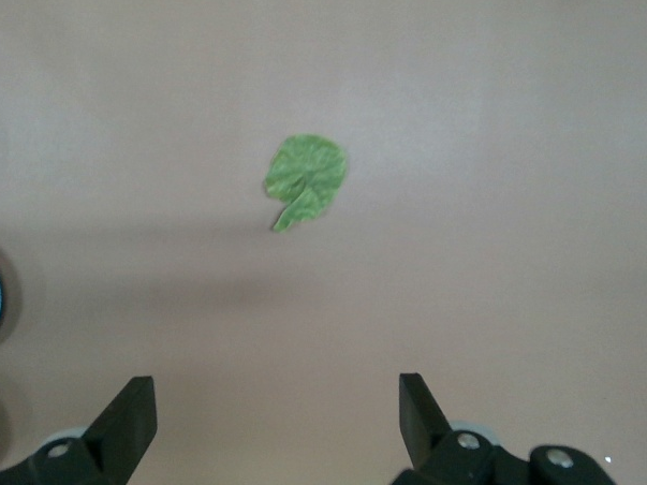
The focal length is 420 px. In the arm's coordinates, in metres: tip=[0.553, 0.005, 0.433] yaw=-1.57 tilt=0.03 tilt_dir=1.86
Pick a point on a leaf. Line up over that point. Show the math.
Leaf: at (307, 173)
Spot straight below the gripper: (304, 233)
Offset right in the picture ≈ 0.005 m
Offset up in the picture ≈ 0.085 m
Picture right, in the arm's axes = (cos(yaw), sin(yaw)) = (cos(-1.57), sin(-1.57)) = (0.001, -1.000)
Picture up, in the arm's axes = (-sin(yaw), cos(yaw)) = (1.000, 0.001)
Move = offset right × picture right + offset up × picture up = 0.005 × (0.001, -1.000) + 0.085 × (1.000, 0.001) = (0.085, -0.005) m
New position = tip + move = (0.553, 0.005) + (0.085, -0.005) = (0.638, 0.000) m
Distance to move = √(0.085² + (-0.005)²) = 0.085 m
Lined up already (within 0.02 m)? 0.085 ≥ 0.02, so no
